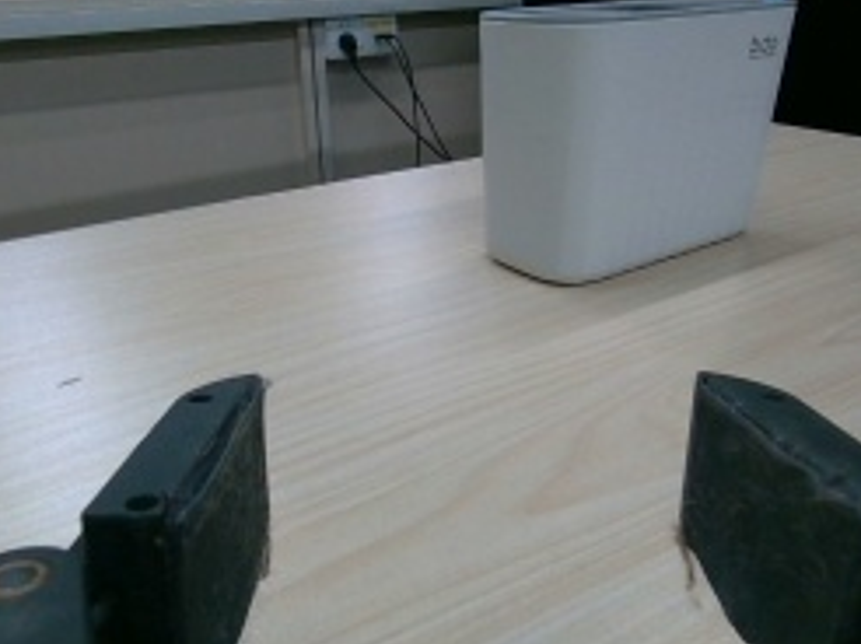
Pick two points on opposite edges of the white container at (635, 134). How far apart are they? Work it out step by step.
Real size ≈ 14.7 cm
Edges: (479, 157), (775, 99)
Apparent size = √((775 − 479)² + (157 − 99)²) = 302 px
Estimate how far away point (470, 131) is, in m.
1.818
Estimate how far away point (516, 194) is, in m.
0.338
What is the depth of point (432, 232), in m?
0.417
